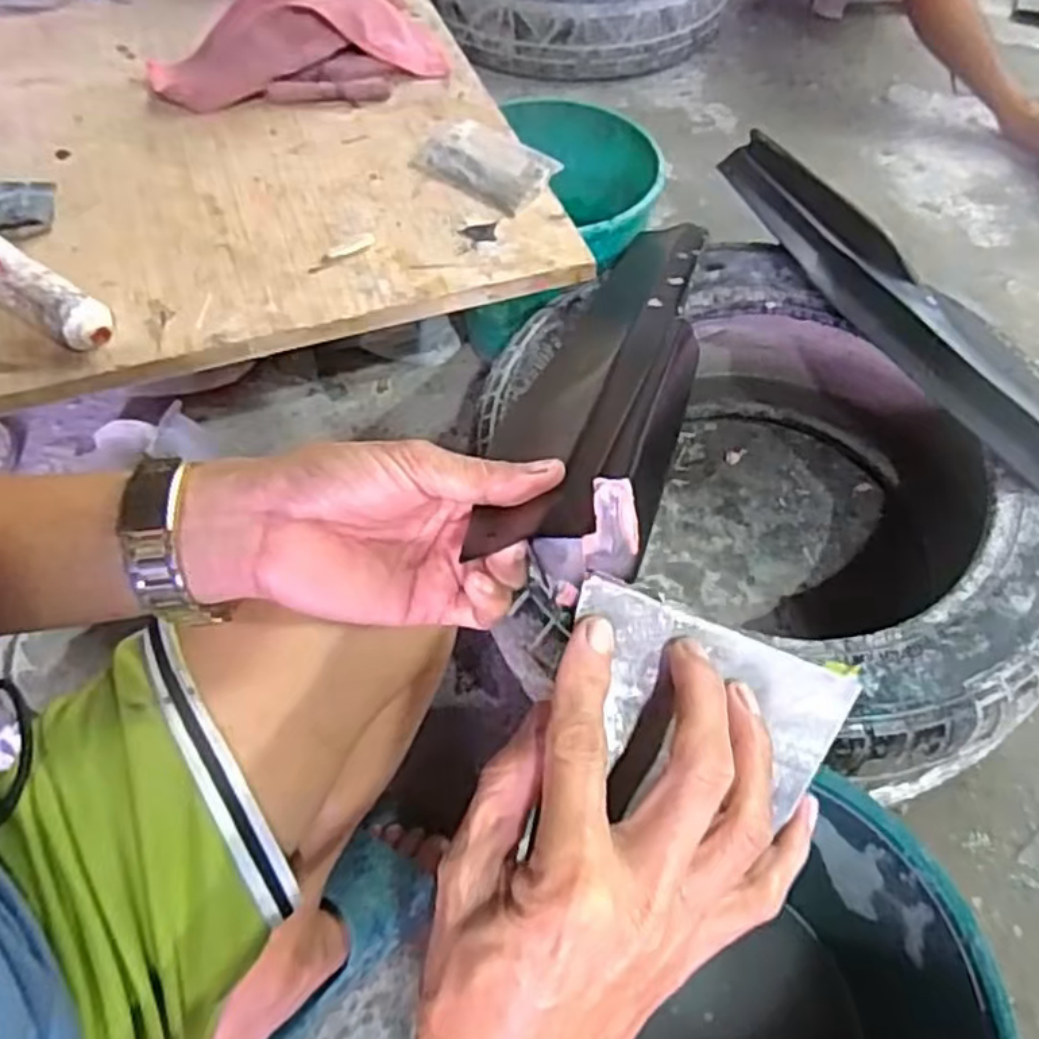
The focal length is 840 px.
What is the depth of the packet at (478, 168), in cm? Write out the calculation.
Opposite edges: (430, 136), (541, 192)
Actual size ≈ 11.0 cm
Apparent size = sqrt((541 - 430)^2 + (192 - 136)^2) = 124 px
Distance = focal length * actual size / apparent size = 840 * 11.0 / 124 = 74.5 cm
